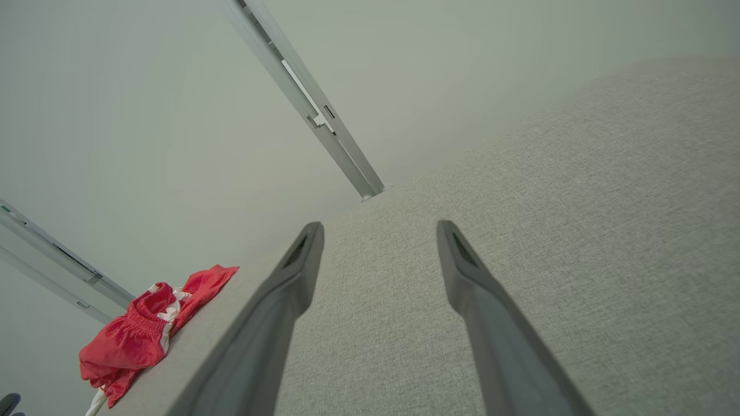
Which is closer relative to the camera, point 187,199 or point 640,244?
point 640,244

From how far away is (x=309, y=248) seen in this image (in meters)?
0.09

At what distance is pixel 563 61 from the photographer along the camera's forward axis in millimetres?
608

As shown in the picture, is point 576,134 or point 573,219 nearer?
point 573,219

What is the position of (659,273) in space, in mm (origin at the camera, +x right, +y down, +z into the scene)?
(176, 40, 167)

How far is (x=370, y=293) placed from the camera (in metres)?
0.29

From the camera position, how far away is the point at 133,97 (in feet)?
2.29

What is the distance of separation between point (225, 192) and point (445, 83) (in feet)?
2.18

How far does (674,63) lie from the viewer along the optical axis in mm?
319

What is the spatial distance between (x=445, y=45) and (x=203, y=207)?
2.594 ft

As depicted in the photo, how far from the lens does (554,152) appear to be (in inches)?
11.96

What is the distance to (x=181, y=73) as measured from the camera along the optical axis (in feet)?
2.19

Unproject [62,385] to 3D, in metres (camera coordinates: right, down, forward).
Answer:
(-0.904, 0.524, 0.770)

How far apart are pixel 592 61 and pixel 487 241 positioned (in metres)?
0.62

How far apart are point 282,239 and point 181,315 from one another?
0.42m

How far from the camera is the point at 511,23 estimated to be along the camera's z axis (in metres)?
0.58

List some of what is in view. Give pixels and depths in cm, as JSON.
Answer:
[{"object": "garment", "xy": [144, 335], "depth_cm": 44.6}]

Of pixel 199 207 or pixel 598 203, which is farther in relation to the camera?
pixel 199 207
